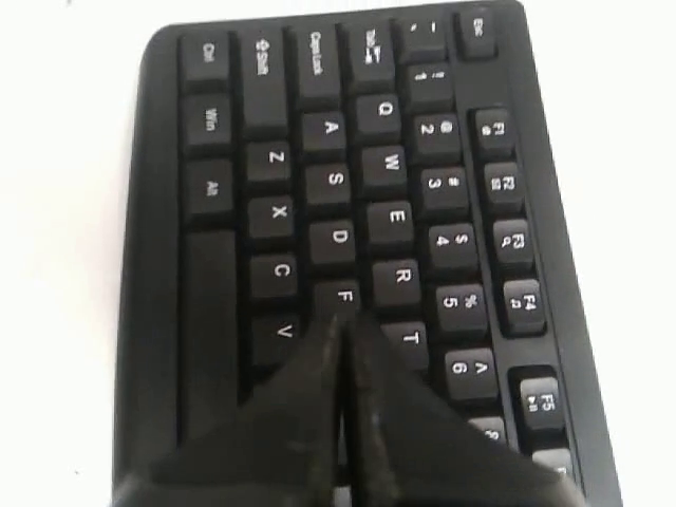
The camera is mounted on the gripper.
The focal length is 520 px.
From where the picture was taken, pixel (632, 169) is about 19 cm away.
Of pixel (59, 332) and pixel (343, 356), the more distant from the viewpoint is pixel (59, 332).
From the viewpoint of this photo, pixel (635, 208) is 19 cm away.
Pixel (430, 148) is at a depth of 18 cm.
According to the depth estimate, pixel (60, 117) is 20 cm from the camera.
